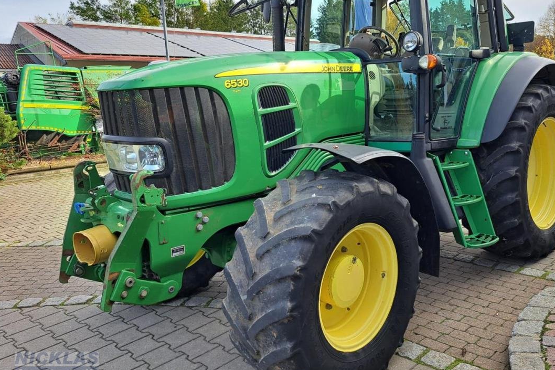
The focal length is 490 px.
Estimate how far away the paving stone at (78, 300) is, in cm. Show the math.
Endpoints: (64, 302), (98, 299)
Physical span ≈ 29.0 cm
Span in pixels = sqrt((98 - 64)^2 + (302 - 299)^2) = 34 px
Distance from the camera = focal length * physical span / span in pixels = 490 * 29.0 / 34 = 417.9 cm
